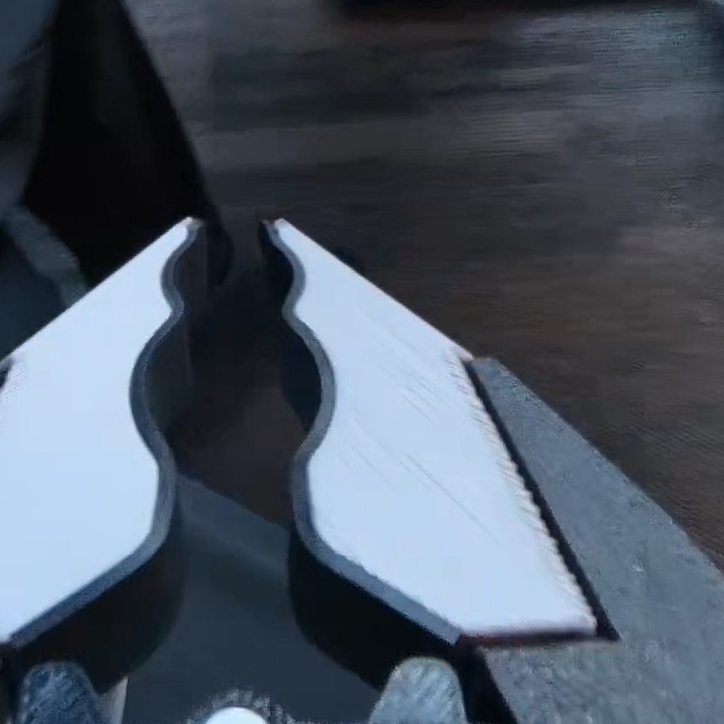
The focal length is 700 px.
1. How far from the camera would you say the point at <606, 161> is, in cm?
99 cm
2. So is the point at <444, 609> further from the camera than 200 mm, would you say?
no
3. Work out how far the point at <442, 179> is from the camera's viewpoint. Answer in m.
0.94 m
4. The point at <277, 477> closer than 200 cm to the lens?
yes
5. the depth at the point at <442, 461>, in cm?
9 cm
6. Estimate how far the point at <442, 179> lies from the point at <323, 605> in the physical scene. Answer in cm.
91 cm
